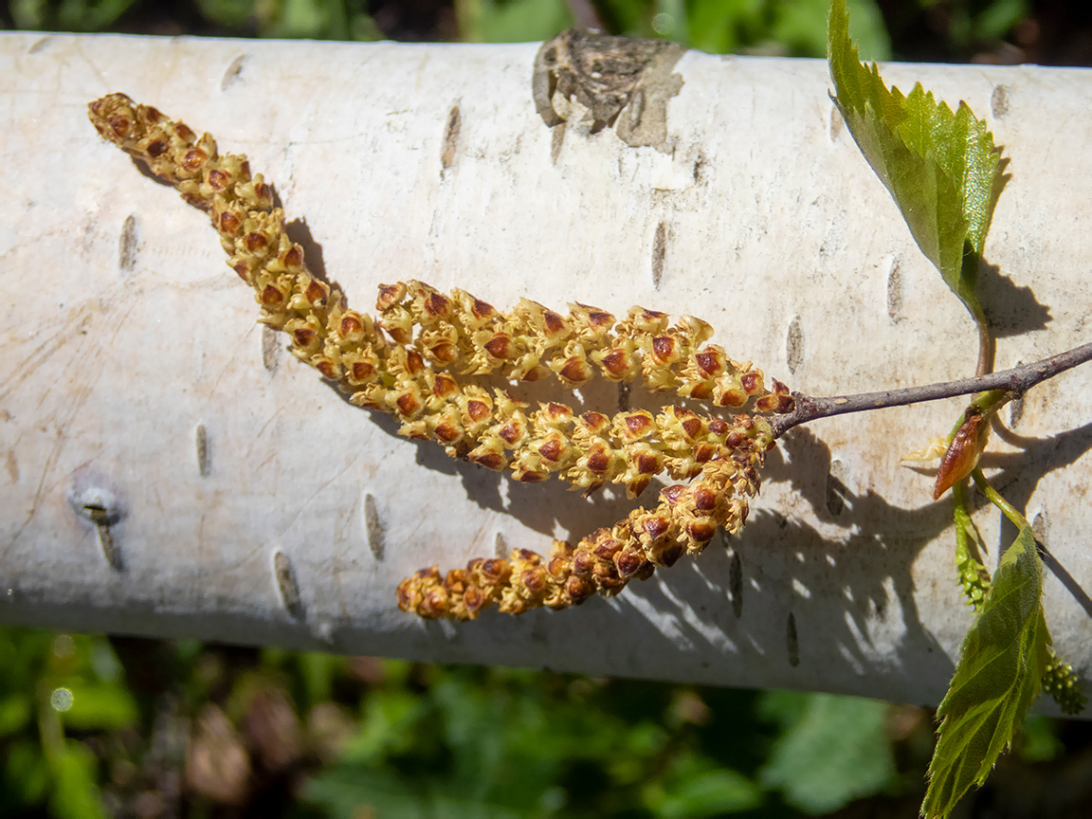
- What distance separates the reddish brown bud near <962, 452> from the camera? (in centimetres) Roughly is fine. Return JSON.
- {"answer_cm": 7}
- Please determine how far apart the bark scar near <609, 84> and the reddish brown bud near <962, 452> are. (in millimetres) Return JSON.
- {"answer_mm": 40}
